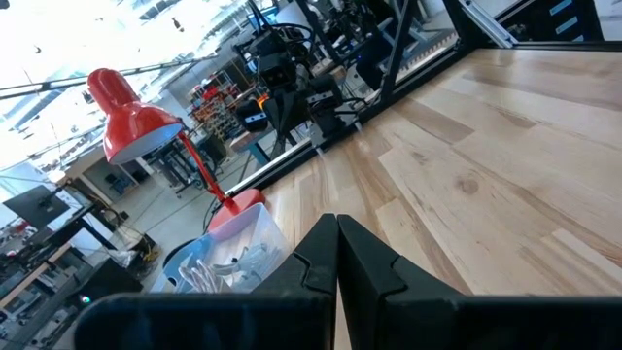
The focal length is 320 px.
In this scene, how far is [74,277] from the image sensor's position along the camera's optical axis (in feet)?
11.035

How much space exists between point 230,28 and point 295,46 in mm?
4645

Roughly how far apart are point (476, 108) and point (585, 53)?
5.83 inches

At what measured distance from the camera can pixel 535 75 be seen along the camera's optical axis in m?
0.463

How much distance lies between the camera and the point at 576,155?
30.4cm

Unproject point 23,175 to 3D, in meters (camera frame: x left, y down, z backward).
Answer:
(3.884, -0.039, -4.175)

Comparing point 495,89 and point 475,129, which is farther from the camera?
point 495,89

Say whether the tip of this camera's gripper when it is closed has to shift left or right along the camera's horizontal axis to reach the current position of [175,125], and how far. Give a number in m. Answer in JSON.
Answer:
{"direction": "left", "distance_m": 0.236}

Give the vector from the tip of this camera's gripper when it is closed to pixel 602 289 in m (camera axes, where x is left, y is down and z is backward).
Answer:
(-0.182, 0.055, -0.097)

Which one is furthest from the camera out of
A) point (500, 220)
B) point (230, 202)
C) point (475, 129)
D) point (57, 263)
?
point (57, 263)

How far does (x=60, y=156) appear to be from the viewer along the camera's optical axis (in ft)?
15.054

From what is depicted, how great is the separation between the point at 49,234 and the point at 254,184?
3.876 metres

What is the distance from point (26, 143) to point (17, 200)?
4.646 feet

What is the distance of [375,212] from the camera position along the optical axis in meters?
0.432

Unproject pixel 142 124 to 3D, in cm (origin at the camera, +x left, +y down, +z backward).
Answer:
(25.3, -7.9, -46.2)

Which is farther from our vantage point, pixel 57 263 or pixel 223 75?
pixel 223 75

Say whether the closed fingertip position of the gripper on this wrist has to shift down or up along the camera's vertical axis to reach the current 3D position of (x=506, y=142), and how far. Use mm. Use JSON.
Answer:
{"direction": "up", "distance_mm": 63}

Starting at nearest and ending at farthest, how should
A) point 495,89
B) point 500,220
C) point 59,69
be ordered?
point 500,220, point 495,89, point 59,69

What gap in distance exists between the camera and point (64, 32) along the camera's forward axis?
168.95 inches

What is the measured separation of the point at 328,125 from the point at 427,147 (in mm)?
306

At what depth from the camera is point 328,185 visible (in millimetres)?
594

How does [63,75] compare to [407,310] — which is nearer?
[407,310]

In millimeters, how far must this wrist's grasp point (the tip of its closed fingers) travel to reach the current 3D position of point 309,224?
414

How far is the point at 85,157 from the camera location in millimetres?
4826

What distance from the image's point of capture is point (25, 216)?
337.5 centimetres

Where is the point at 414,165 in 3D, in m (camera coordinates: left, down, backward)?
(-0.151, -0.019, -0.469)

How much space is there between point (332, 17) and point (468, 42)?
1.776 meters
